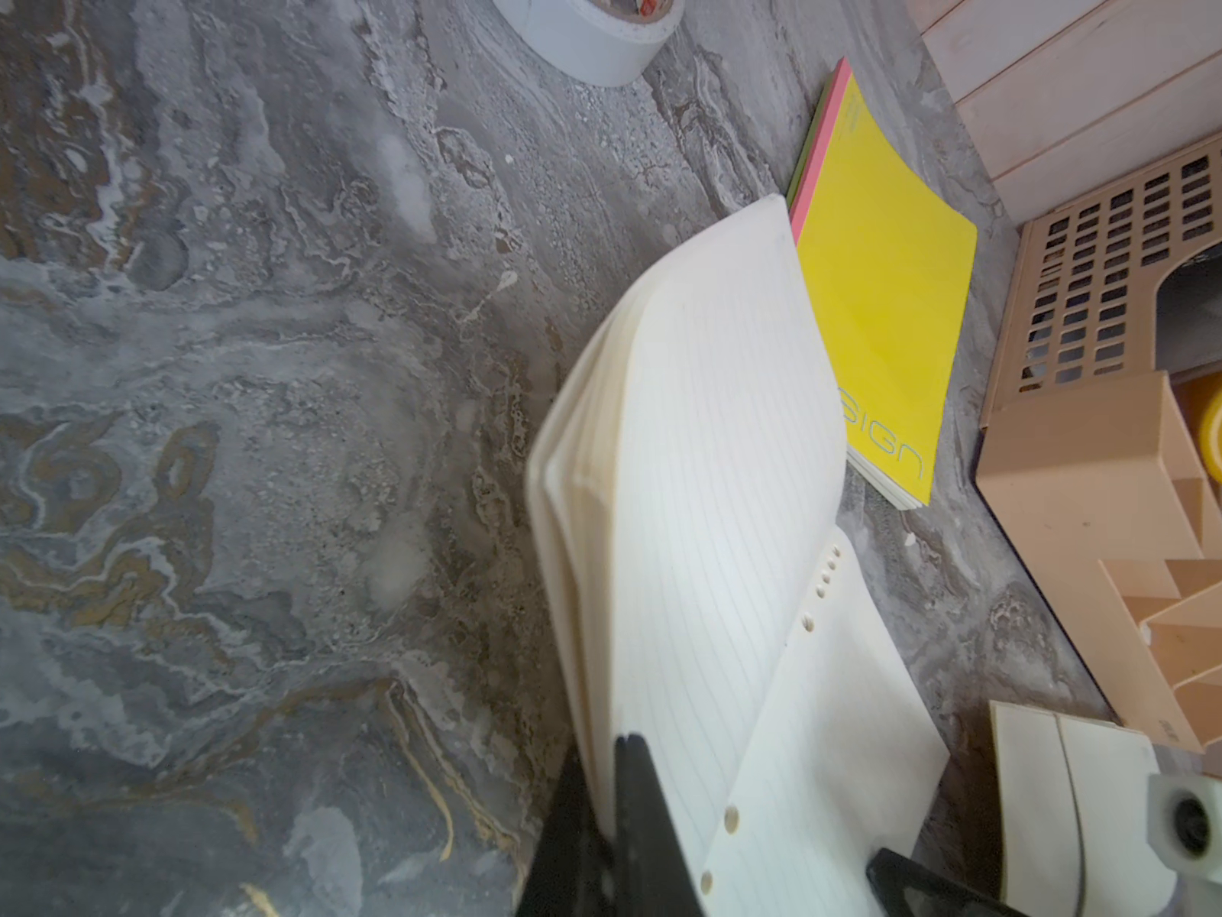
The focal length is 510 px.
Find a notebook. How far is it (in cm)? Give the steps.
Position in the image: (887, 246)
Opposite edges: (842, 60), (936, 446)
Size in pixels = √((936 - 842)² + (446 - 60)²) = 397 px
Actual size ≈ 22.1 cm
Depth = focal length × actual size / size in pixels = 510 × 22.1 / 397 = 28.4 cm
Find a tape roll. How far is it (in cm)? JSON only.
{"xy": [601, 43], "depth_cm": 19.9}
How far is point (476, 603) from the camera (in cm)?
15.7
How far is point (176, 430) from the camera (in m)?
0.124
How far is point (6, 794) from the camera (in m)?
0.101
